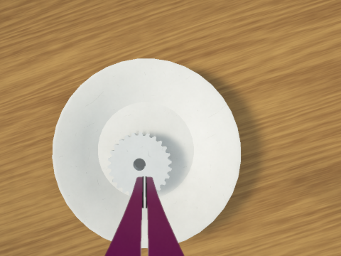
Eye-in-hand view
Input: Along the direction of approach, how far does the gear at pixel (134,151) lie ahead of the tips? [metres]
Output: The gear at pixel (134,151) is 0.065 m ahead.
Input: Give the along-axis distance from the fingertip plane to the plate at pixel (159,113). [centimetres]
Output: That'd be 8.7 cm.
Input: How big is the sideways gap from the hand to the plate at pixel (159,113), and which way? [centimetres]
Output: Just about 1.4 cm to the right.
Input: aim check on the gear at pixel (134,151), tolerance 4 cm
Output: yep
